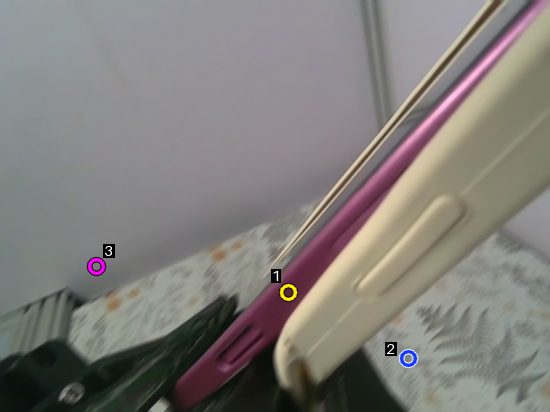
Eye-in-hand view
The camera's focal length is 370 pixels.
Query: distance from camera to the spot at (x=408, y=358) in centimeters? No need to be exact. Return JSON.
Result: {"value_cm": 44}
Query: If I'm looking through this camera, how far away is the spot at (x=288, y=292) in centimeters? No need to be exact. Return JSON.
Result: {"value_cm": 7}
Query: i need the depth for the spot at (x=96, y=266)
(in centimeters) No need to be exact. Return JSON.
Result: {"value_cm": 75}
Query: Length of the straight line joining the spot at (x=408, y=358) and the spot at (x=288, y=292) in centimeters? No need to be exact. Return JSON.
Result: {"value_cm": 44}
